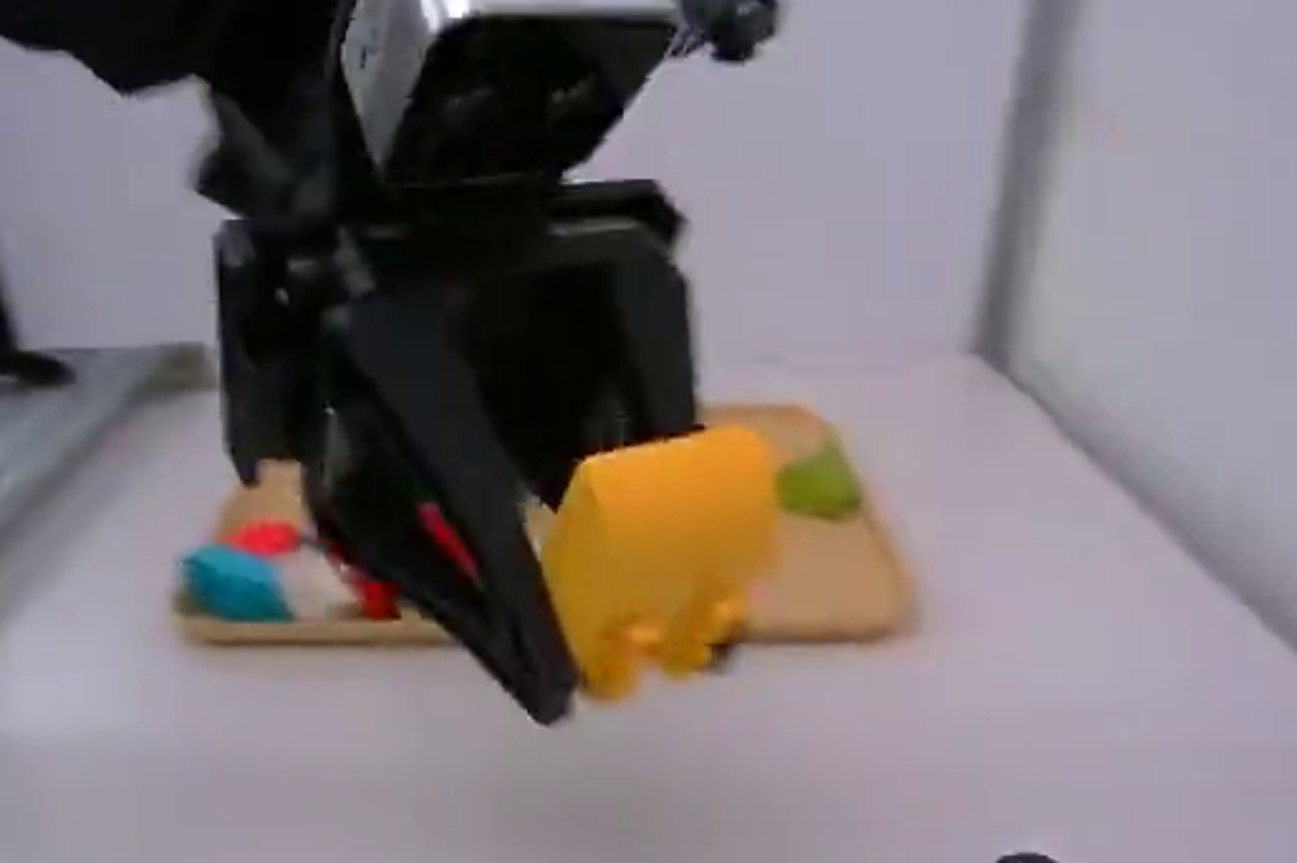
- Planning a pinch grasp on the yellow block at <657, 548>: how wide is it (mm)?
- about 37 mm
